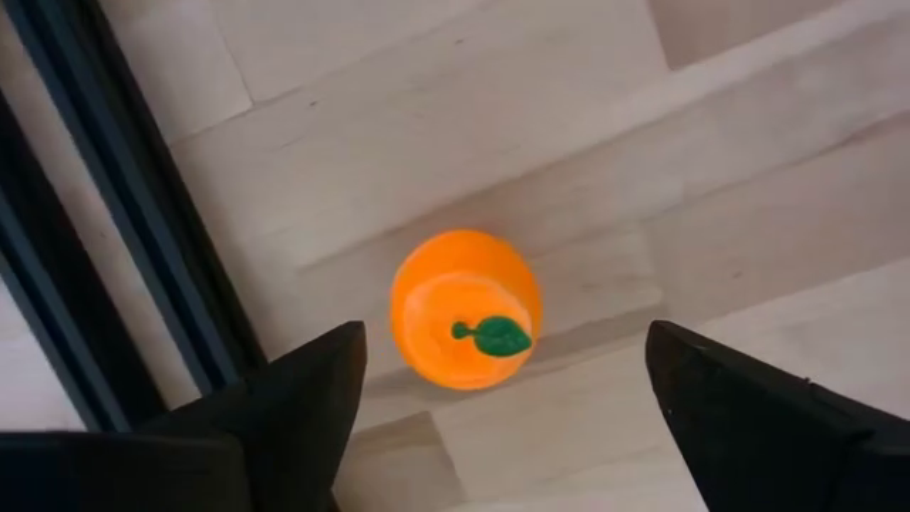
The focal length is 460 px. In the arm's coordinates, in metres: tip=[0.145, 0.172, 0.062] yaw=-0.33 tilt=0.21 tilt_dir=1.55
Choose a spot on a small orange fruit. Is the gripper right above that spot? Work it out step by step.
Small orange fruit: pixel (468, 312)
Where the gripper would land: (500, 318)
Gap right in the picture ≈ -0.009 m
Gap up in the picture ≈ 0.002 m
Picture right, in the arm's axes = (cos(yaw), sin(yaw)) = (cos(-0.33), sin(-0.33)) = (0.946, -0.324)
Picture up, in the arm's axes = (-sin(yaw), cos(yaw)) = (0.324, 0.946)
Move = gap right × picture right + gap up × picture up = -0.009 × (0.946, -0.324) + 0.002 × (0.324, 0.946) = (-0.008, 0.005) m
Target = tip + move = (0.145, 0.172) + (-0.008, 0.005) = (0.137, 0.177) m
Distance to move = √((-0.008)² + 0.005²) = 0.009 m
Lined up (within 0.02 m)? 0.009 < 0.02, so yes
